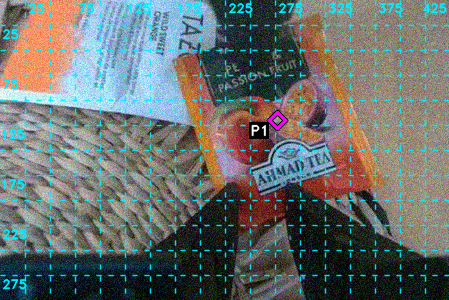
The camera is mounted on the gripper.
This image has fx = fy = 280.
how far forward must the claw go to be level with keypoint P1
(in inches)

0.6 in.

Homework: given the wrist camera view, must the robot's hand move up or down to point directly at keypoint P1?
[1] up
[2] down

1

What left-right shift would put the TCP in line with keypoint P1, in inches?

Right: 0.4 in.

